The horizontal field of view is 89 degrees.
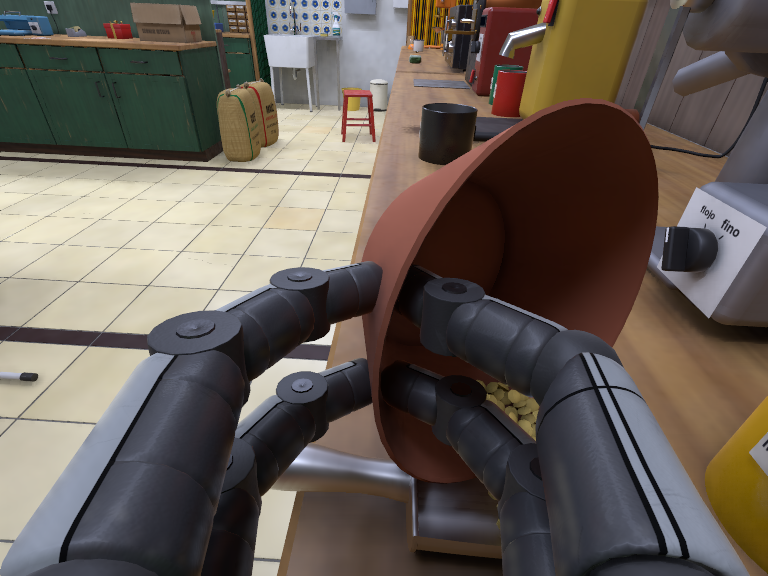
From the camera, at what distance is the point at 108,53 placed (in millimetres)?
2890

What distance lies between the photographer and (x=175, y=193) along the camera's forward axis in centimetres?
276.6

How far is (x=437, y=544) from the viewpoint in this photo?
0.472 feet

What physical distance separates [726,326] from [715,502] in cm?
18.3

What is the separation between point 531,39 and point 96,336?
5.688ft

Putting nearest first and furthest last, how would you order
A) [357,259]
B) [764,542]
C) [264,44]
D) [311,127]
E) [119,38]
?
1. [764,542]
2. [357,259]
3. [119,38]
4. [311,127]
5. [264,44]

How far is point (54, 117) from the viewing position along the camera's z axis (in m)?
3.163

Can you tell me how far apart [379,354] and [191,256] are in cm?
220.3

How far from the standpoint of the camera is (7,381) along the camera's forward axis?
1331 mm

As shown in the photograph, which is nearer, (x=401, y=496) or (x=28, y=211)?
(x=401, y=496)

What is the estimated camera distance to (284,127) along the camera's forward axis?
4.534m

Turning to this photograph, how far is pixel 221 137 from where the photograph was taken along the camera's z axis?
3292mm

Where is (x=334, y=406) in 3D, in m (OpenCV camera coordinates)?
(-0.016, 0.037, 0.123)

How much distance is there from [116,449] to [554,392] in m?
0.067

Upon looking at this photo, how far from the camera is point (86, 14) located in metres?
3.317

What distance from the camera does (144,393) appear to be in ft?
0.199

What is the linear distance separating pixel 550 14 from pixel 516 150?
2.380ft

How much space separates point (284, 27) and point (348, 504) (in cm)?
637.2

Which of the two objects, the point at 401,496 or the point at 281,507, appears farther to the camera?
the point at 281,507

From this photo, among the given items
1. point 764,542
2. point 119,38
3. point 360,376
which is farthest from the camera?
point 119,38

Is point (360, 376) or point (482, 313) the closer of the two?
point (482, 313)

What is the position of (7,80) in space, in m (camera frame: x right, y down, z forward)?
(-2.898, -1.597, 3.026)

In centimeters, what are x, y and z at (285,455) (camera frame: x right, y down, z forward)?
(-2.6, 4.5, 10.5)
